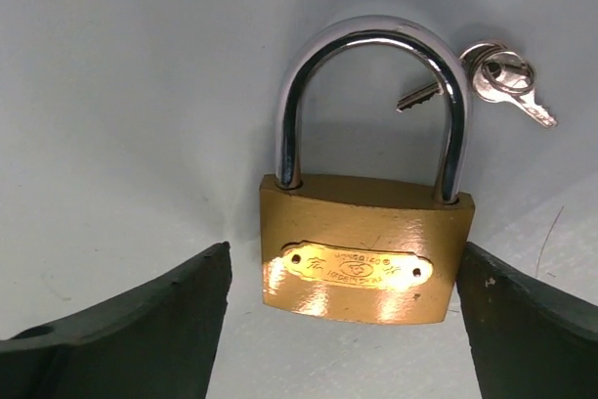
If you cropped inward from the left edge of this photo, which would be cut off first, the brass padlock or the key at <473, 55>?
The brass padlock.
If this photo were printed and then turned round through a full circle, which side would the key at <473, 55> be on, left or right?
Right.
